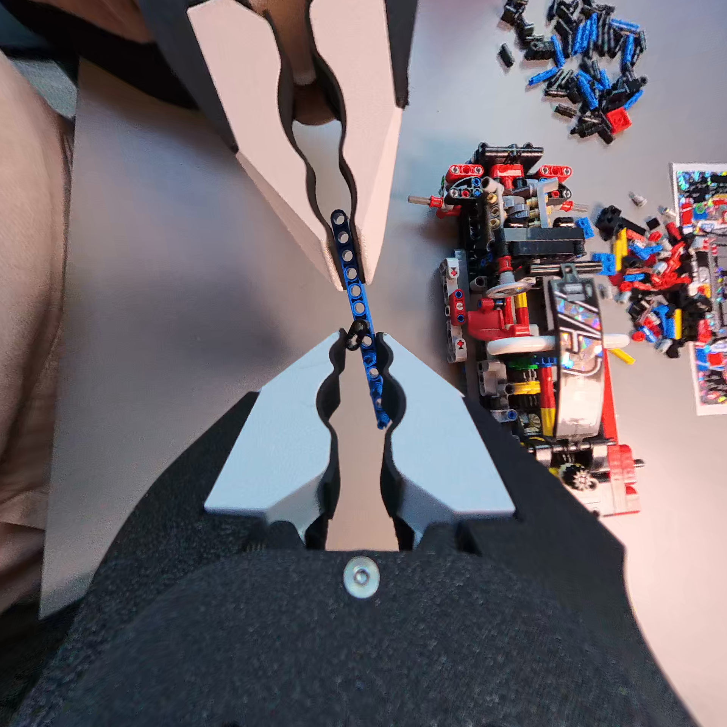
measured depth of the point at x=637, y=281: 236 millimetres
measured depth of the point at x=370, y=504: 204 millimetres
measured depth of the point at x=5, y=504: 181 millimetres
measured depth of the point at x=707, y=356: 243 millimetres
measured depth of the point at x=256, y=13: 105 millimetres
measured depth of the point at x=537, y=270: 159 millimetres
